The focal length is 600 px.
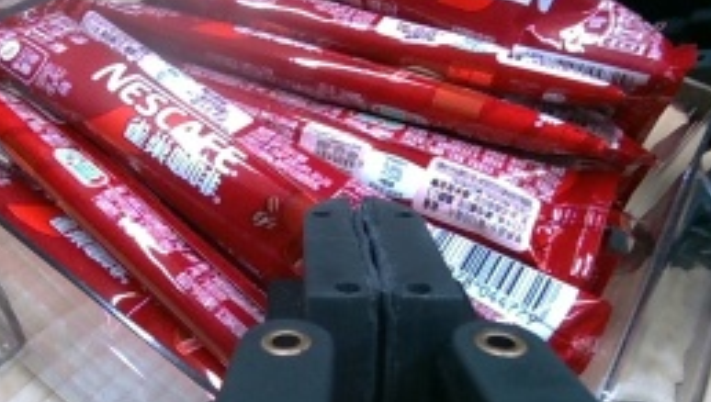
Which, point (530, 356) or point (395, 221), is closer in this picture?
point (530, 356)

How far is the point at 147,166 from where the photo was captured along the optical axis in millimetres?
121

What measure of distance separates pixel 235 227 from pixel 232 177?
0.036 ft

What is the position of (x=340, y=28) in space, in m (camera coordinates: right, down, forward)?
(-0.004, -0.042, 0.148)

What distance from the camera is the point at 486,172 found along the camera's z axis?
132 millimetres

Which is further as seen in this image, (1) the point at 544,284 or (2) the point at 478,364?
(1) the point at 544,284

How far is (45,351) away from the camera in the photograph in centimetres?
15.4

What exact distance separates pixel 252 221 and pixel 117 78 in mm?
56

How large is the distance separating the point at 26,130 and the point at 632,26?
5.68 inches

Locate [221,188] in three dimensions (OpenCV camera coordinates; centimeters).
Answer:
(-2.5, -0.2, 11.2)

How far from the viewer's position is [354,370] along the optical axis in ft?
0.254

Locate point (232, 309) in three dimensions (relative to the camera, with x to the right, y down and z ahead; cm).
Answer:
(-1.9, 1.7, 9.0)

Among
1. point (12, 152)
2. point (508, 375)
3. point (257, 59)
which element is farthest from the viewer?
point (257, 59)

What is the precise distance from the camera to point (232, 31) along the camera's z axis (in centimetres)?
14.9

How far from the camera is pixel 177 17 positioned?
15.3cm

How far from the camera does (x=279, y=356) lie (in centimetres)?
6.7

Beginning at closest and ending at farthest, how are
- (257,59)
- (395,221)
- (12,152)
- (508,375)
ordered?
(508,375) < (395,221) < (12,152) < (257,59)

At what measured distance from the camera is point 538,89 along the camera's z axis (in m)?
0.141

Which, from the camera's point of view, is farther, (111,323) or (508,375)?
(111,323)

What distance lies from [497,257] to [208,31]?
90mm

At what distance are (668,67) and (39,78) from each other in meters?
0.145

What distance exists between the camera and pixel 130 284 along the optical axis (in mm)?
112
